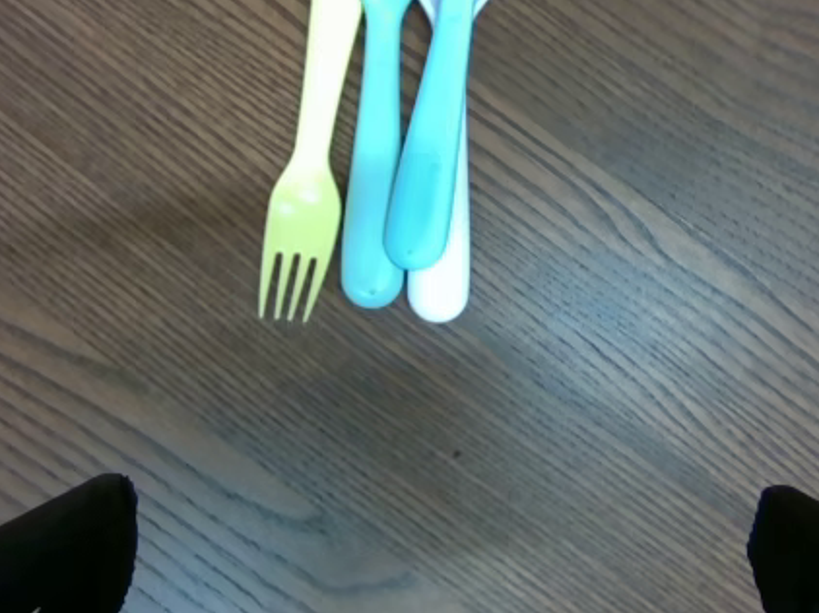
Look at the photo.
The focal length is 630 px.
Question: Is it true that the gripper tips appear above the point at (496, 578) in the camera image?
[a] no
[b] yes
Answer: b

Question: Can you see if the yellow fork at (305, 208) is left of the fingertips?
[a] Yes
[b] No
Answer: a

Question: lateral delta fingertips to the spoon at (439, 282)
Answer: 0.3 cm left

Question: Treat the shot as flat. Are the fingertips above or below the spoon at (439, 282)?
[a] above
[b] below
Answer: b

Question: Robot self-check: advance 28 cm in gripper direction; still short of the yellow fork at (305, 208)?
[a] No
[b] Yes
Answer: a

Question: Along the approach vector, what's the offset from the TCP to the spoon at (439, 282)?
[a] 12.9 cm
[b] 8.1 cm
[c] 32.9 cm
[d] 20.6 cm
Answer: a

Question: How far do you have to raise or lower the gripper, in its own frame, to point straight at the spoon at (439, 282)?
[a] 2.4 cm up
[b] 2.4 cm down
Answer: b

